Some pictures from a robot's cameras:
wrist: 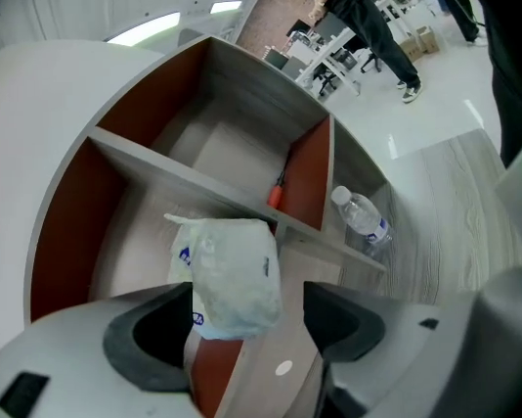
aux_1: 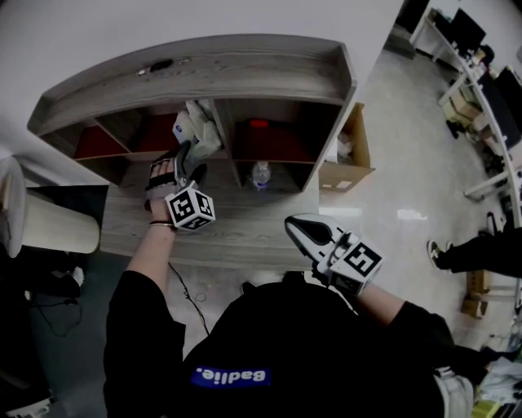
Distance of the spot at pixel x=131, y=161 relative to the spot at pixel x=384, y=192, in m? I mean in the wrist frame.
0.548 meters
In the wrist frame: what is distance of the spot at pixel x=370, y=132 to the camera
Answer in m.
1.468 meters
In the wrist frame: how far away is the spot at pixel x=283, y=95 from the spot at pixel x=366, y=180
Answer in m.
0.326 meters
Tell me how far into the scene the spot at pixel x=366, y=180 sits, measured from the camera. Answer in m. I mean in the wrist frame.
0.386 meters
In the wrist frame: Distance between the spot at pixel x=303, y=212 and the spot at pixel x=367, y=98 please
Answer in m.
2.589 meters
